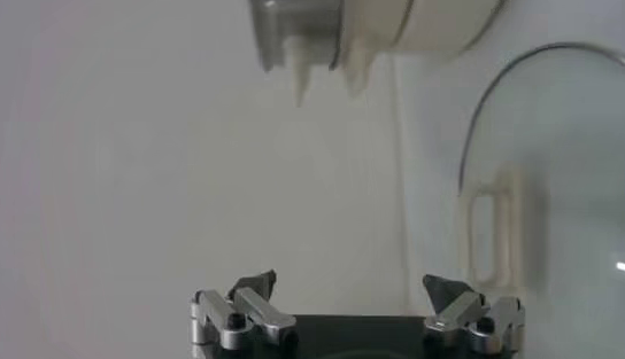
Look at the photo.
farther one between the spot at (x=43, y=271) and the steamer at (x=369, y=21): spot at (x=43, y=271)
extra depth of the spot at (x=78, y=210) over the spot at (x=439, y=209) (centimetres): 16.2
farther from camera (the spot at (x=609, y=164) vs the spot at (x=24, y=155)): spot at (x=24, y=155)
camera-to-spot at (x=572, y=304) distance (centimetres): 27.2
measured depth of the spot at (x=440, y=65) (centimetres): 46.8
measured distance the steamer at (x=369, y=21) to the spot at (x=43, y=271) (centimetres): 70.6
